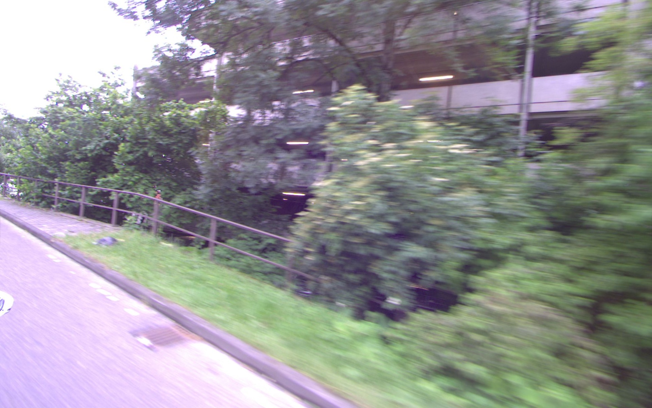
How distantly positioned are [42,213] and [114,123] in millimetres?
3695

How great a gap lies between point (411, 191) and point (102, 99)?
12.8 metres

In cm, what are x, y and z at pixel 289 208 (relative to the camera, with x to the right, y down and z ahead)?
(-441, -52, 3868)

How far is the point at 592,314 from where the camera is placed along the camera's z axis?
4222mm

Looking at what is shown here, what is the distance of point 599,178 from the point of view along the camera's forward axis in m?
4.24

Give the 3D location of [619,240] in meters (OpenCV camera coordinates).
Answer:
(3.68, 0.33, 4.22)

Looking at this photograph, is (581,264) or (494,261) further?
(494,261)

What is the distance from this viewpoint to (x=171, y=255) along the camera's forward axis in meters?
7.15

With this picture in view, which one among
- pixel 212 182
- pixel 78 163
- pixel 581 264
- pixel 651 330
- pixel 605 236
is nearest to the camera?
pixel 651 330

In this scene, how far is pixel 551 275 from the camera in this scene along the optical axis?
408 centimetres

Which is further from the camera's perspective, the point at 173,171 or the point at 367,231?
the point at 173,171

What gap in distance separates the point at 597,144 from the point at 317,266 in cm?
447

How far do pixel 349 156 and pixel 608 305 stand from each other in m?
4.14

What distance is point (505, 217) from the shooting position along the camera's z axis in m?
4.70

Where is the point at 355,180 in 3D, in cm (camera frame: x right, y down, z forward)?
(45, -52, 550)

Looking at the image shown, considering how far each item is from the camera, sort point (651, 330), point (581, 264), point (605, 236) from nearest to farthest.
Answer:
point (651, 330), point (581, 264), point (605, 236)

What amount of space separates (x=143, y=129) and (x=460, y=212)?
11014mm

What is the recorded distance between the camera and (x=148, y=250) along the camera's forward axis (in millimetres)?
7087

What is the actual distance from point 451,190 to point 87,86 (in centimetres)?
1346

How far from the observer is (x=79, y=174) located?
1168cm

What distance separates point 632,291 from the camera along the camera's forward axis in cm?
390

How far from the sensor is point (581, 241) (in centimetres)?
523
